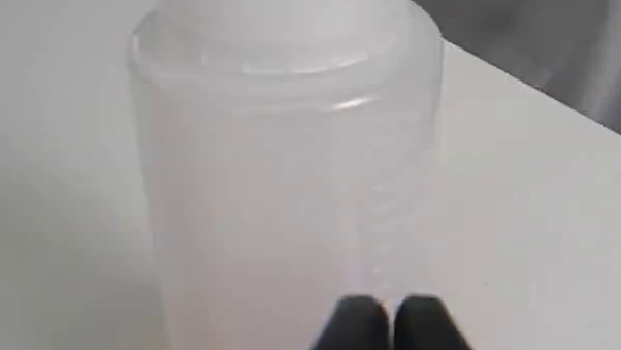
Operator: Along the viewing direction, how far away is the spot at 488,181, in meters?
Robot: 0.423 m
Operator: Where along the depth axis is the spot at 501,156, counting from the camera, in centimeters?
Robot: 44.2 cm
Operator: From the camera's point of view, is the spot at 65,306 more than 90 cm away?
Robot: no
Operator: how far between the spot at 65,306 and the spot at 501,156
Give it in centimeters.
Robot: 21.2 cm
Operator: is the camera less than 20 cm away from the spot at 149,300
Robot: no
